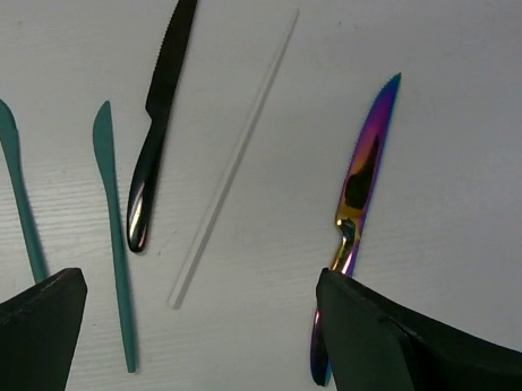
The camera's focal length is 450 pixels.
If the iridescent purple knife at (361,176) were knocked directly away from the black knife at (172,52), would it slide toward the right or left edge of the picture?
right

Which object has less sideways clearance from the picture's right border, the black knife at (172,52) or the iridescent purple knife at (361,176)?
the iridescent purple knife

